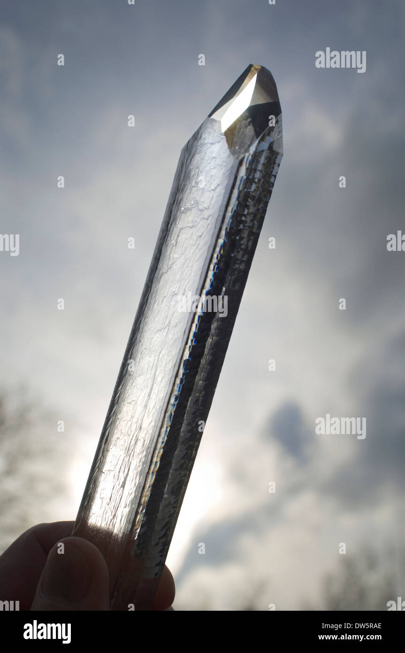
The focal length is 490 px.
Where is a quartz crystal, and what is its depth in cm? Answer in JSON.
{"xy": [179, 335], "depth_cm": 13.4}
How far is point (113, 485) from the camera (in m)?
0.14
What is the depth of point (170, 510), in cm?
14.1
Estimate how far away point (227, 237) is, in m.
0.13
